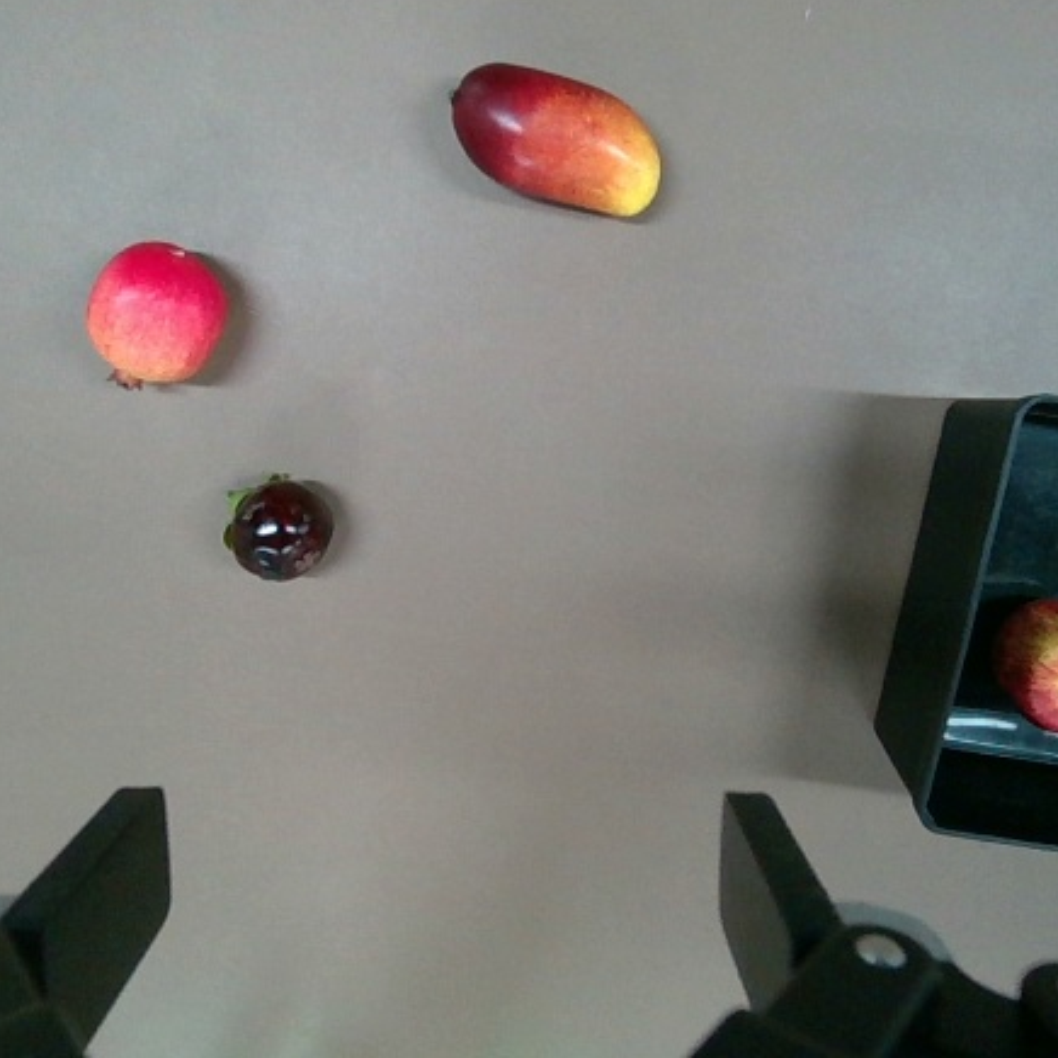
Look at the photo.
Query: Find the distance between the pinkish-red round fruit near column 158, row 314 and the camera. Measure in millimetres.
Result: 508 millimetres.
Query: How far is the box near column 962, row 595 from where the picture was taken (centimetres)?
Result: 49.7 centimetres.
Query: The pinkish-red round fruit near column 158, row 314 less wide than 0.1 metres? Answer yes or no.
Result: Yes.
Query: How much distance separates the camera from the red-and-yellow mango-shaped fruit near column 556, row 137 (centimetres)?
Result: 49.6 centimetres.
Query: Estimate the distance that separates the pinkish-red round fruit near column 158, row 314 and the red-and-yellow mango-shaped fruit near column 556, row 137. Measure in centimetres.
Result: 23.4 centimetres.
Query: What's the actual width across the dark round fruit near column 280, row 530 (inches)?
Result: 2.3 inches.
